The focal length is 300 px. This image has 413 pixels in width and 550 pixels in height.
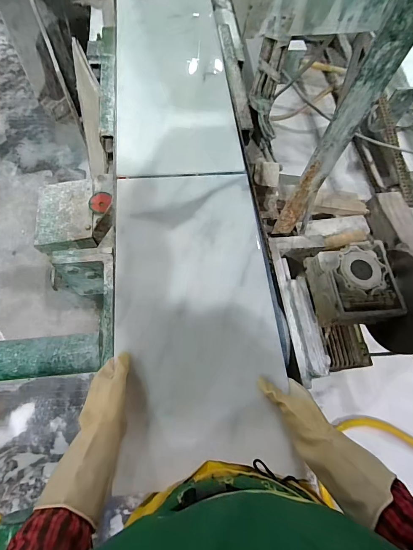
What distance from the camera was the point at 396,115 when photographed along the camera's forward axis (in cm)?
153.1

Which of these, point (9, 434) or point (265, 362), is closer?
point (265, 362)

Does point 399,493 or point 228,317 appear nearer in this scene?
point 399,493

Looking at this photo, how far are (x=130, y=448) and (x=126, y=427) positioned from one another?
1.25 inches

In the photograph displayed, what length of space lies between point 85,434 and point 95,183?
3.033 ft

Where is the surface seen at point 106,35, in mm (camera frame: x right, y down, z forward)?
(-308, -734, 900)

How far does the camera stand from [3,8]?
1248mm

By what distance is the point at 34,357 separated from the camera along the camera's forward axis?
0.62 metres

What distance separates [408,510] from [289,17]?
557 mm

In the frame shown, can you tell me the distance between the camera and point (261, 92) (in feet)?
2.73

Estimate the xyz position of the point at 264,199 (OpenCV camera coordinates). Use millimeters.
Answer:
(159, -211, 868)

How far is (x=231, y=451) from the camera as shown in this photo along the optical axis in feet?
1.61

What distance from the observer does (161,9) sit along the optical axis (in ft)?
2.99

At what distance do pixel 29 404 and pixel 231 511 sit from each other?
3.790ft

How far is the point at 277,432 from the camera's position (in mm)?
499

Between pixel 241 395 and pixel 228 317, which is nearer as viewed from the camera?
pixel 241 395

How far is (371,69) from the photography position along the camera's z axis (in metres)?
0.40

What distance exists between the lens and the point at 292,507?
0.950 ft

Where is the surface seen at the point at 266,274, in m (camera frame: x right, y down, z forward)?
(0.117, -0.001, 0.626)

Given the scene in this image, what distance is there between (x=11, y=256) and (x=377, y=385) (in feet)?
5.62

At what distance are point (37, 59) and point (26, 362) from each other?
1607mm

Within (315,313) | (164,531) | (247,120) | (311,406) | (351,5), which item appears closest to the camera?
(164,531)

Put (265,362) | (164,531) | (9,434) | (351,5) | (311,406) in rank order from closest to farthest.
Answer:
(164,531) < (351,5) < (311,406) < (265,362) < (9,434)
